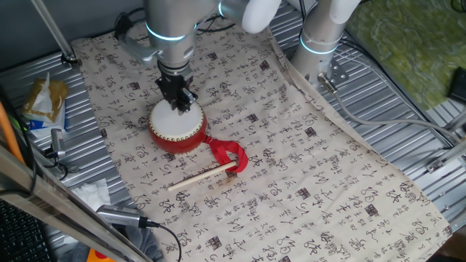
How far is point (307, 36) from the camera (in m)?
1.05
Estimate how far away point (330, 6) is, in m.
0.91
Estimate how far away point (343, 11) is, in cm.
92.0
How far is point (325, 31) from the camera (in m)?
1.00
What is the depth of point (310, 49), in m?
1.08
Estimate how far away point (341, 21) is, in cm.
96.7
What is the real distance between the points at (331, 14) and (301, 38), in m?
0.17
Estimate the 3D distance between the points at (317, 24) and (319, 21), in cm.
1.3
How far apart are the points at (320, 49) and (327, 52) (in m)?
0.03
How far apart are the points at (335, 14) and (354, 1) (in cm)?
5.9
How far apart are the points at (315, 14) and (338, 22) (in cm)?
7.1
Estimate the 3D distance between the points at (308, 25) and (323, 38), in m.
0.06
